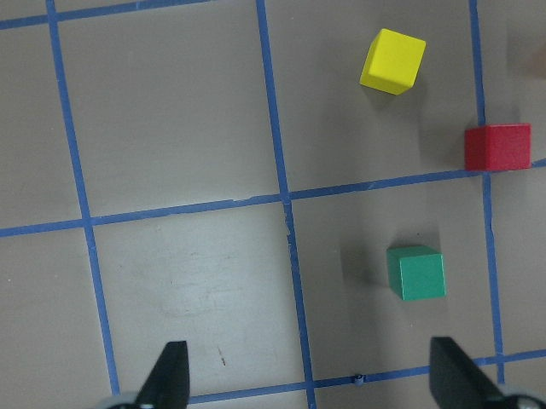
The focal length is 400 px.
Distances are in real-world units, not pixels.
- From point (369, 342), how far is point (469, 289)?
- roughly 14.3 centimetres
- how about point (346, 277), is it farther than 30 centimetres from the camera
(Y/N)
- Y
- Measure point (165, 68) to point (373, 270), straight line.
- roughly 35.2 centimetres
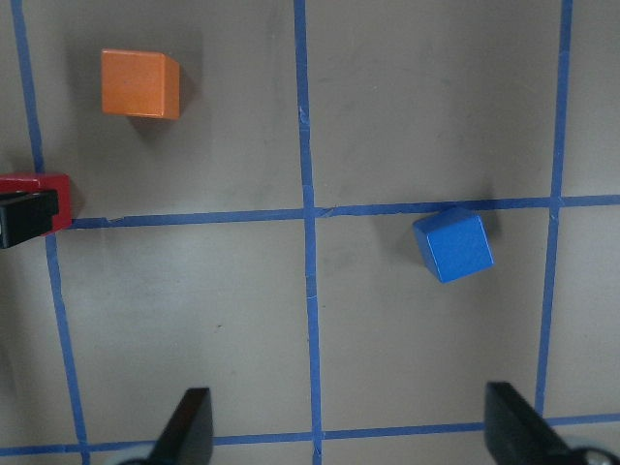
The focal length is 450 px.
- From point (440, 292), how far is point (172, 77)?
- roughly 31.9 centimetres
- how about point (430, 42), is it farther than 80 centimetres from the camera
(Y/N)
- N
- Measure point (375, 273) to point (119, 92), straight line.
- roughly 27.8 centimetres
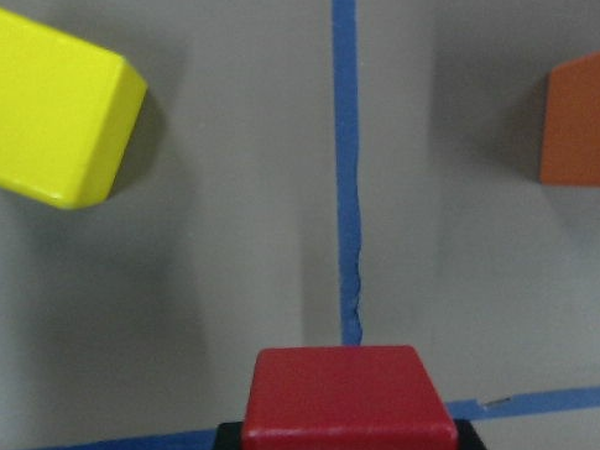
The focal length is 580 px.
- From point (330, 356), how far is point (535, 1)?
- roughly 13.9 centimetres
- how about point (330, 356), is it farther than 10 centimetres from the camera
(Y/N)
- Y
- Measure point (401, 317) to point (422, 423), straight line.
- roughly 8.6 centimetres
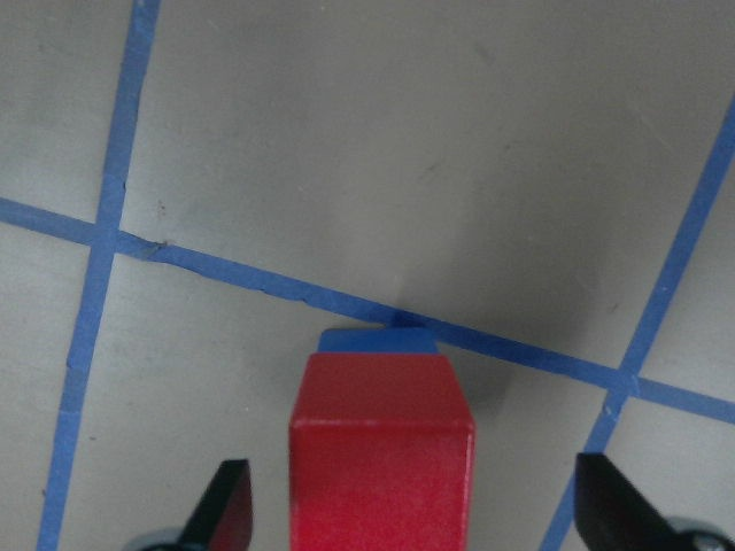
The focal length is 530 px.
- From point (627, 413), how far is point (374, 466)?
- roughly 15.7 centimetres
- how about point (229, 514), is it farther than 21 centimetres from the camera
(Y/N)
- N
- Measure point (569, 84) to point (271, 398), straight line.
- roughly 18.5 centimetres
